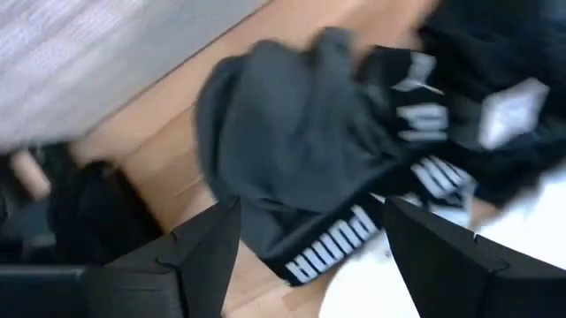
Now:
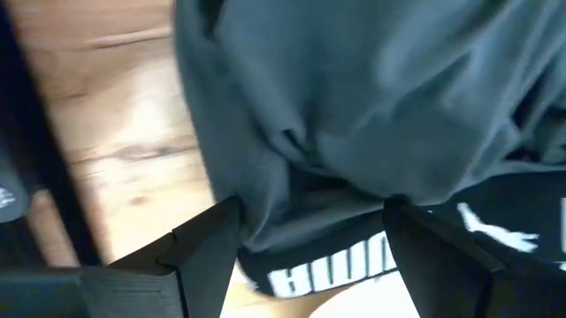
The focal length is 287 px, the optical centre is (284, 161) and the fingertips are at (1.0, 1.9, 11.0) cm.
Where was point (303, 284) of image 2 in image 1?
[309, 269]
